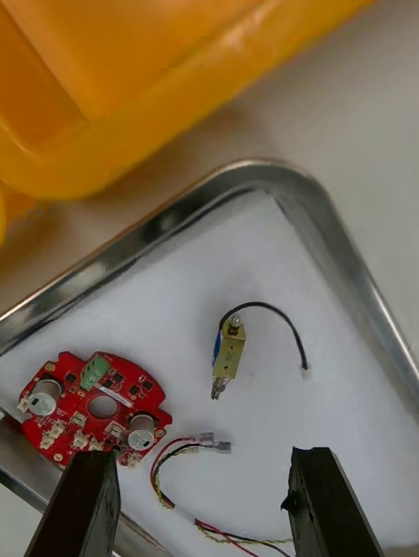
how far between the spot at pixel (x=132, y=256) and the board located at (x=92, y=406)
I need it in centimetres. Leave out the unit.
12.0
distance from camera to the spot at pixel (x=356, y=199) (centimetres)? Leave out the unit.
20.5
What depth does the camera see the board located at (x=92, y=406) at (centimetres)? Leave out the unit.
24.8
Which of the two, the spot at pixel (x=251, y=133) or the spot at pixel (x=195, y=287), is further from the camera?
spot at pixel (x=195, y=287)
